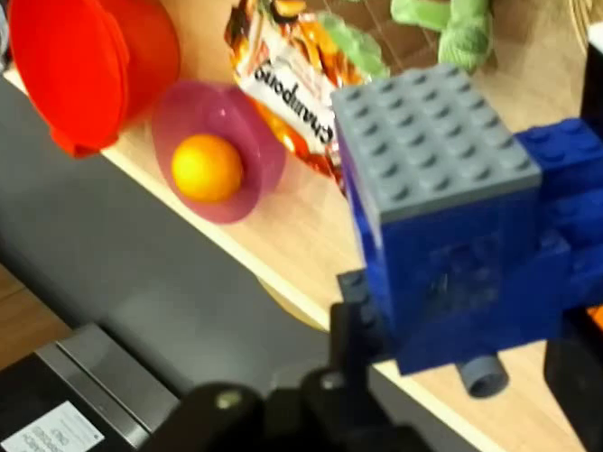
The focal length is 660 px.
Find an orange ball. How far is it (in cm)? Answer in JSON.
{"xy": [205, 161], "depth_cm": 52.8}
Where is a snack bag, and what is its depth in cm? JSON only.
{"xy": [289, 61], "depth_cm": 45.0}
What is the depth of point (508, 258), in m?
0.13
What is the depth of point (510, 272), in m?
0.14
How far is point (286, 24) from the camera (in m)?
0.44
